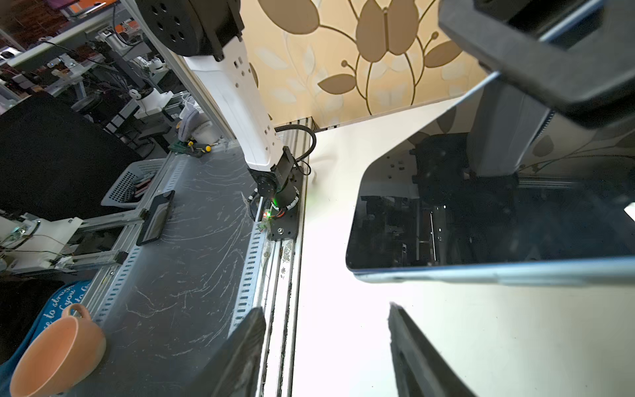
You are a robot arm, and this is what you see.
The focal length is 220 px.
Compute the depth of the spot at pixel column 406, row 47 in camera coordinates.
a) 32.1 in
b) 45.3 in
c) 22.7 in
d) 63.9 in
c)

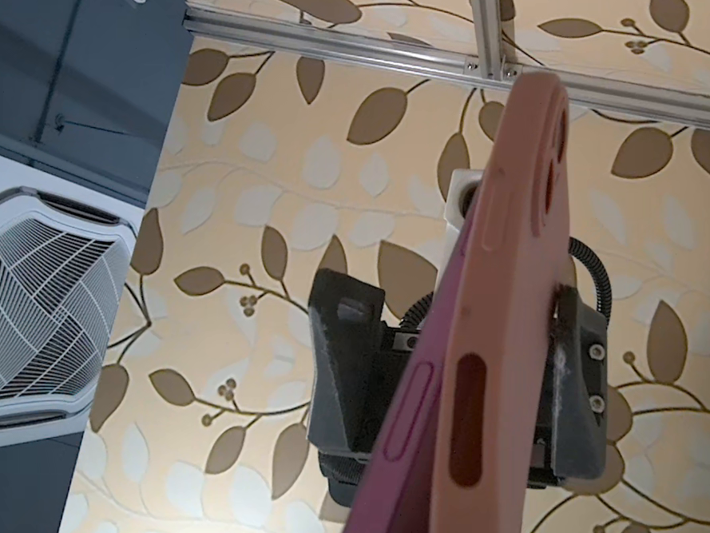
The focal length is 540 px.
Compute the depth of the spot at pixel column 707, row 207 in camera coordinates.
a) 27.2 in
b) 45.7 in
a)

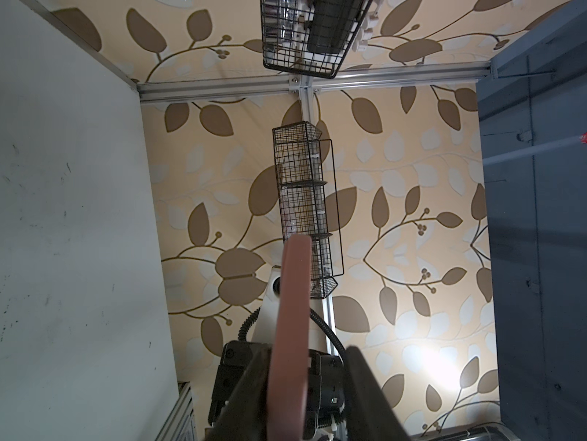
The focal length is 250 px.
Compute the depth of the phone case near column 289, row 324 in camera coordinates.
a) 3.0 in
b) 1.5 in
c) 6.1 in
a)

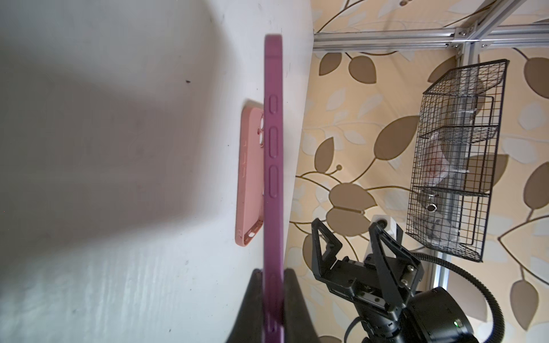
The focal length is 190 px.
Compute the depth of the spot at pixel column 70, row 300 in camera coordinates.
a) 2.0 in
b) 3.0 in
b)

